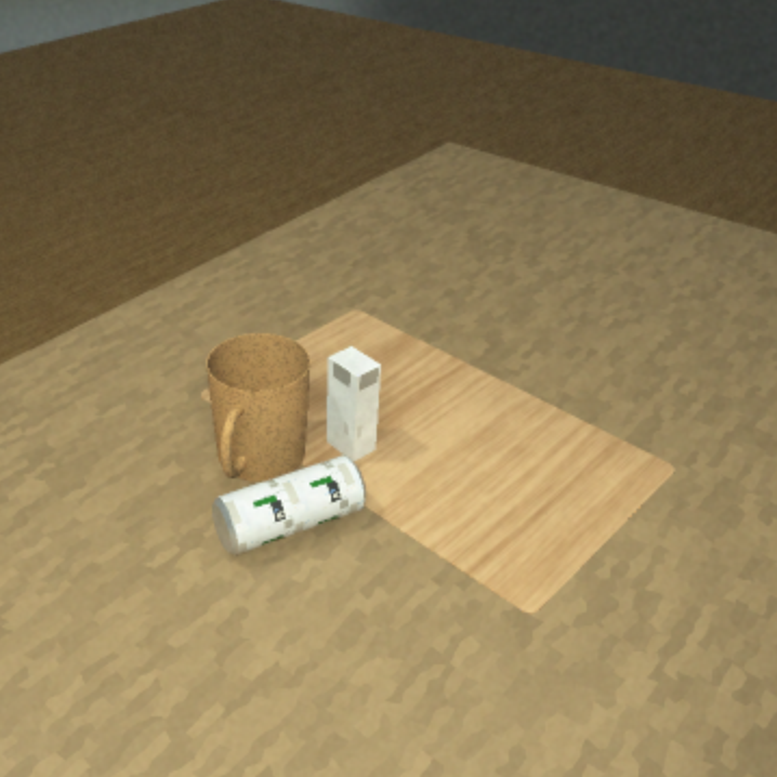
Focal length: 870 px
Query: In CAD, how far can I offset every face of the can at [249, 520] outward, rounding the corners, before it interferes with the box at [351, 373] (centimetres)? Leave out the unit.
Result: 3.9
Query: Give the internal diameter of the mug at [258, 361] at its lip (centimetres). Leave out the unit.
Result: 9.6
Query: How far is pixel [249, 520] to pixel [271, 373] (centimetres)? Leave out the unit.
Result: 18.9
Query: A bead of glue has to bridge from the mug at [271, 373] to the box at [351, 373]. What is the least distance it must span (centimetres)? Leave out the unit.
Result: 2.0
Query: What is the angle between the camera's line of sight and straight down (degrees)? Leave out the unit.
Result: 54
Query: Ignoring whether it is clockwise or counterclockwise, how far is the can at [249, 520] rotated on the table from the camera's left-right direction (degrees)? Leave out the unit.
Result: 31
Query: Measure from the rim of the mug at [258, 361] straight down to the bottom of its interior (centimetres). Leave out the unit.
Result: 10.4
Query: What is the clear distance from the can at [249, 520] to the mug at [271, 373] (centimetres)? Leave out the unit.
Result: 2.2
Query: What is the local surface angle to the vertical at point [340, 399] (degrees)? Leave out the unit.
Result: 0
